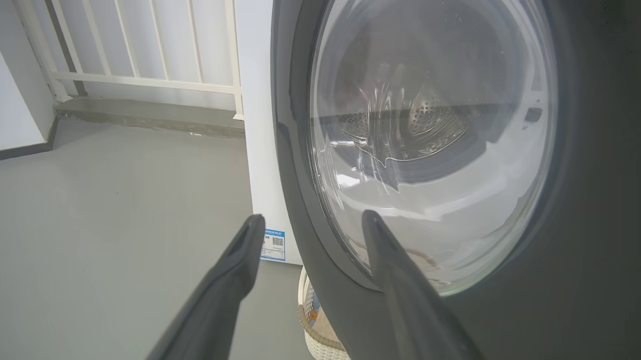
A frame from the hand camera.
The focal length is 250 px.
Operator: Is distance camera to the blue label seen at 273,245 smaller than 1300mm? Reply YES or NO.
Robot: YES
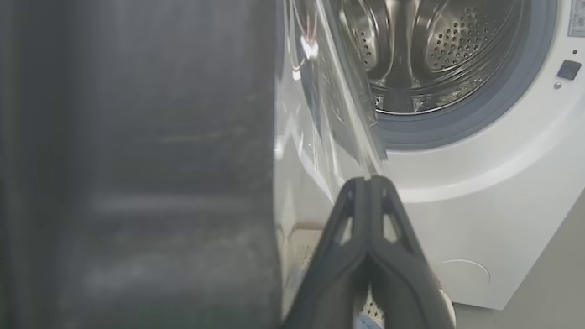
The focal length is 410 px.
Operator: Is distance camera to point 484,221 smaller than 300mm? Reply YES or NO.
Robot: NO
